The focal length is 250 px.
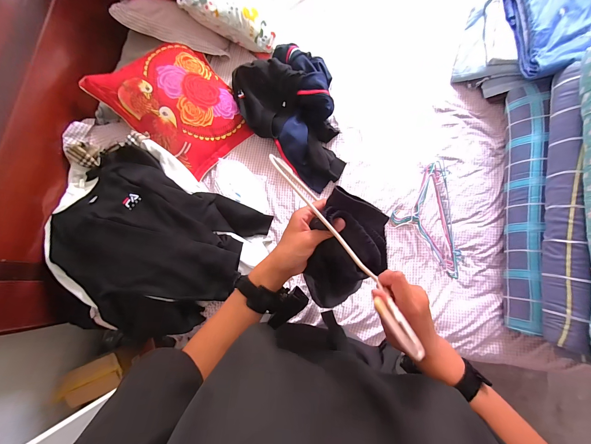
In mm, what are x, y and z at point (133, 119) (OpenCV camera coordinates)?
(-528, -335, 827)

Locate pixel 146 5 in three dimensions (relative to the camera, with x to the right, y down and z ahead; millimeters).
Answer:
(-521, -755, 886)

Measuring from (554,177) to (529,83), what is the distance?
14.50 inches

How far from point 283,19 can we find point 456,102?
2.627ft

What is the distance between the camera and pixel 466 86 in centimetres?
103.3

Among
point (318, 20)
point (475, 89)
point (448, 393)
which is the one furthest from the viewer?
point (318, 20)

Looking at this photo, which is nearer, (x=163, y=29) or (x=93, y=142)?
(x=93, y=142)

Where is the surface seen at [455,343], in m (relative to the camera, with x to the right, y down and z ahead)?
(0.556, 0.421, 0.881)

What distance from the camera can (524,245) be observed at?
84.8 cm

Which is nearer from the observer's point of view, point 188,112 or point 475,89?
point 188,112

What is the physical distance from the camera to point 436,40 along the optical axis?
1.129 meters

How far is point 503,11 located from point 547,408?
1.807 meters

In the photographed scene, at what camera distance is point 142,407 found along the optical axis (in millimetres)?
270

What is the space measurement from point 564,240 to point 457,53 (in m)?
0.841

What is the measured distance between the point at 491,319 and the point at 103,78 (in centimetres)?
154.9

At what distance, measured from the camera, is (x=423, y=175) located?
991 mm

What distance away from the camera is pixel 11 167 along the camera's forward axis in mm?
720

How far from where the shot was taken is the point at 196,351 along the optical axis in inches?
13.11

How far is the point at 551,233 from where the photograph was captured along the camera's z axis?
29.66 inches

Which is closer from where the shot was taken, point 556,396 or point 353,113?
point 353,113

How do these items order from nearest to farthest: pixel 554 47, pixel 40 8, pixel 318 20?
pixel 40 8
pixel 554 47
pixel 318 20

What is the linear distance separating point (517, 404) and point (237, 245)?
1.560 metres

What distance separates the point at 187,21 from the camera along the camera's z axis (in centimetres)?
95.6
